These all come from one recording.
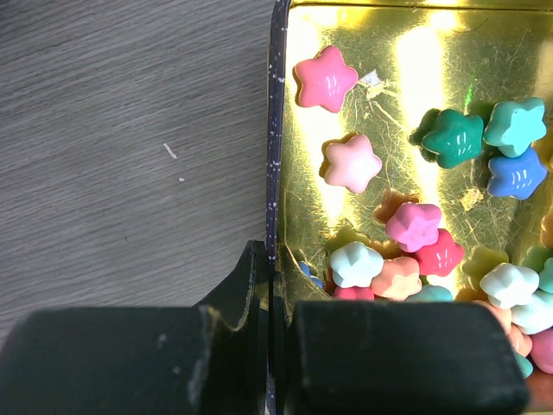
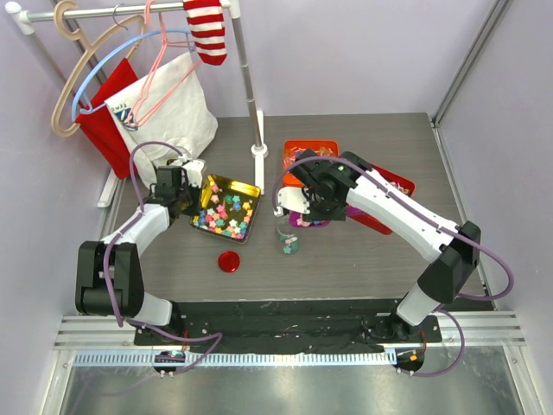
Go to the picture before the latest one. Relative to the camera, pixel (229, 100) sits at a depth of 0.196 metres.
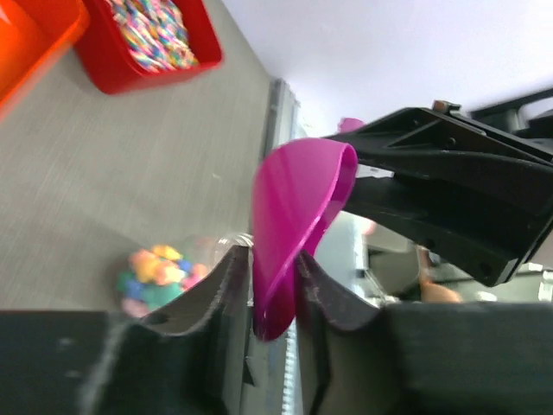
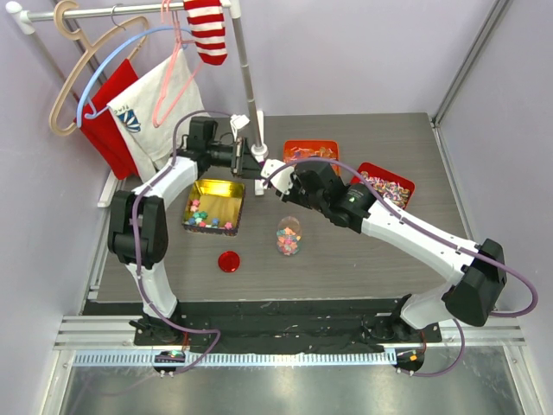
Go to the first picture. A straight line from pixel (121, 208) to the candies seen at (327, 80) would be 0.139 metres long.
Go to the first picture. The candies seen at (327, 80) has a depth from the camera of 0.161 metres.
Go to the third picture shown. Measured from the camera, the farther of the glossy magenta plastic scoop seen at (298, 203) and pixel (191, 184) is pixel (191, 184).
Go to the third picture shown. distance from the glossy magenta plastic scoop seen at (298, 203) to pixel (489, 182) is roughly 0.112 metres
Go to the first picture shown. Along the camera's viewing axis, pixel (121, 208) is 0.203 metres out.
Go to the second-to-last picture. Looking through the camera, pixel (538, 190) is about 0.163 metres away.
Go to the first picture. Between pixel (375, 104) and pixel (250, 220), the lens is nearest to pixel (375, 104).
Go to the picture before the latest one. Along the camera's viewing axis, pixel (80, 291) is 0.284 metres out.
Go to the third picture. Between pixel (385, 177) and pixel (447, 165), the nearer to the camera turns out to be pixel (447, 165).
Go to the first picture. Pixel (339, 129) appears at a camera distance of 0.175 metres.
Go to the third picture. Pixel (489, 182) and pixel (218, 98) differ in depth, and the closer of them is pixel (489, 182).
